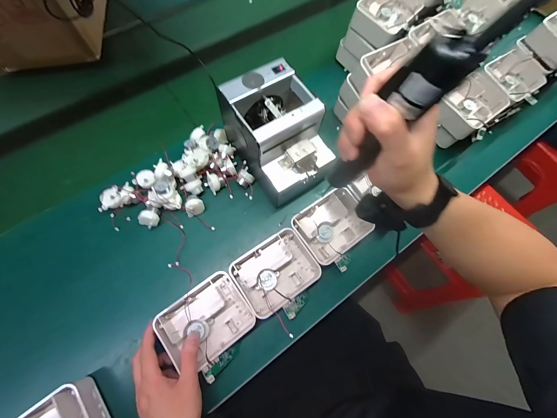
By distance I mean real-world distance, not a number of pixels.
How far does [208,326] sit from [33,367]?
2.226ft

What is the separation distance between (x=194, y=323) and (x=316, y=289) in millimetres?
207

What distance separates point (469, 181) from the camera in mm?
600

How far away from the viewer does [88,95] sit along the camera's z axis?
603mm

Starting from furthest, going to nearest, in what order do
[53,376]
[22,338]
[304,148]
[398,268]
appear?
1. [398,268]
2. [53,376]
3. [22,338]
4. [304,148]

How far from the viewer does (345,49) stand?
0.553m

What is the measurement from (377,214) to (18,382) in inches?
38.63

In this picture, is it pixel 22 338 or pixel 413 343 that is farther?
pixel 413 343

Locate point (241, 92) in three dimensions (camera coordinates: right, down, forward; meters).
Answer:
(-0.056, -0.178, 0.367)

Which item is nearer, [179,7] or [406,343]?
[179,7]

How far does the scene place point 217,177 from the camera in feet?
1.463

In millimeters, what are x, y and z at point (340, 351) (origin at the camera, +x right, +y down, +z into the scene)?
(123, 280, 472)

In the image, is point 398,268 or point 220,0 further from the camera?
point 398,268

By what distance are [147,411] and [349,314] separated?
0.367 m

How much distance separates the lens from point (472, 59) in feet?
0.489

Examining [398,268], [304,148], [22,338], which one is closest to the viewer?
[304,148]

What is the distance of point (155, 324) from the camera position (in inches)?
13.83

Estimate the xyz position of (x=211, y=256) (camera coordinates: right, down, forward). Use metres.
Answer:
(-0.120, 0.085, 0.429)

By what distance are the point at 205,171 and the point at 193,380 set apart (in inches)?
13.04

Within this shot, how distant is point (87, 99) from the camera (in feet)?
1.976

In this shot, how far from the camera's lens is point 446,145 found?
51.5cm

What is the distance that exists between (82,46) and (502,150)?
0.983 meters

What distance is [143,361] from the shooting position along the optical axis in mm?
322
